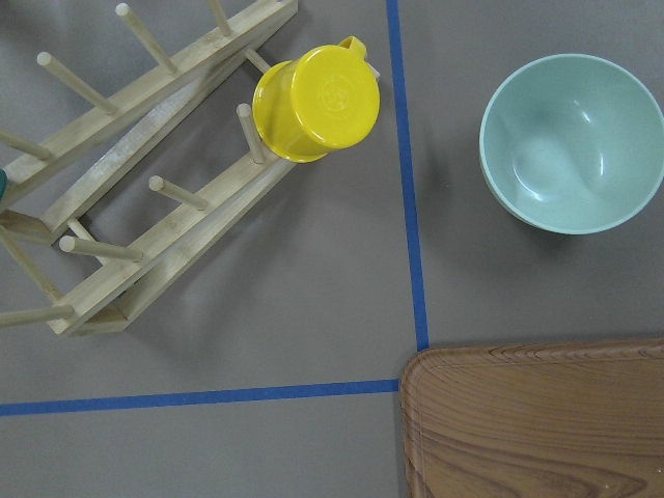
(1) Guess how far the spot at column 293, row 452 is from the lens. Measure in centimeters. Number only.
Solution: 39.9
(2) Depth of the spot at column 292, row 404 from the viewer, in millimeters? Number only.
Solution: 403
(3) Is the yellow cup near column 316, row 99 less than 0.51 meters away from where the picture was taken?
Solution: Yes.
